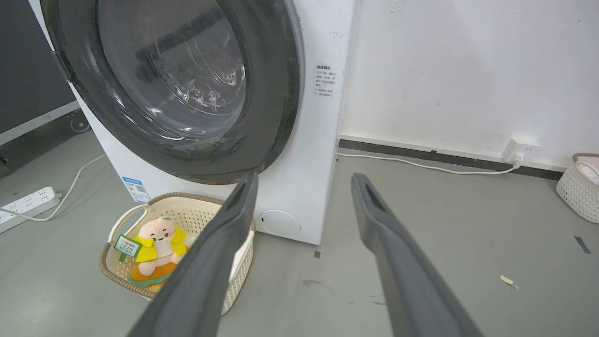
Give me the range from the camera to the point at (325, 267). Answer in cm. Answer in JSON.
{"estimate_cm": 60.6}

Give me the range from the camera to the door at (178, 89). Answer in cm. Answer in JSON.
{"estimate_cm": 48.4}

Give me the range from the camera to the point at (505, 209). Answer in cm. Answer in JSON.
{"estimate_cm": 75.6}

